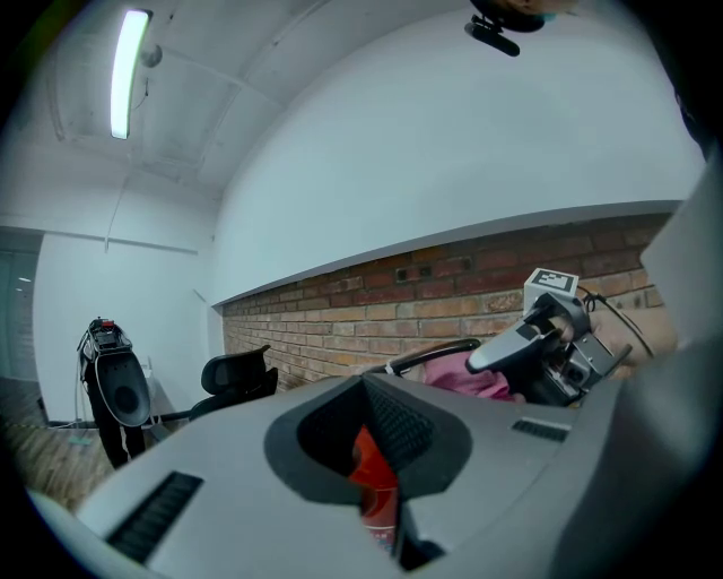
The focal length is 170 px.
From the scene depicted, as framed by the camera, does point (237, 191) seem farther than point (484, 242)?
Yes

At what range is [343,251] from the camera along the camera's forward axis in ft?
1.644

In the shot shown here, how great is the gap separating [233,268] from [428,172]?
1.425 meters

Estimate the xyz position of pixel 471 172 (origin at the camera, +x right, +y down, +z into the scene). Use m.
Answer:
(0.250, -0.267, 0.300)

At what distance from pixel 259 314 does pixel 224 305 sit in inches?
45.59

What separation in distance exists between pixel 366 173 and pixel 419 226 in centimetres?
25.8

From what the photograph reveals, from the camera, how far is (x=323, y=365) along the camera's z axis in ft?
2.382

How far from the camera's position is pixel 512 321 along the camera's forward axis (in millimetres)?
358

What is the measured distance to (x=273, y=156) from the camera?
0.937m

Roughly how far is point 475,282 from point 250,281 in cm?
109.6

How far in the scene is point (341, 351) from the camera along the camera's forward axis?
672 millimetres

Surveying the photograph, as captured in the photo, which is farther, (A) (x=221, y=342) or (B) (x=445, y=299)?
(A) (x=221, y=342)

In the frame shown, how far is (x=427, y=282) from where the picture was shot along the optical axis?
500mm

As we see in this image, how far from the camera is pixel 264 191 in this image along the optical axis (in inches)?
36.28

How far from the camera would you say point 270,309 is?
103.3 cm

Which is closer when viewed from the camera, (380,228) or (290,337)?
(380,228)

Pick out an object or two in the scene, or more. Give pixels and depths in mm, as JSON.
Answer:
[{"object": "brick wall", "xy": [452, 283], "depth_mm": 458}]

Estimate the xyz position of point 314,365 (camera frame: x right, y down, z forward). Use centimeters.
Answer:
(-21.9, 35.7, 75.9)
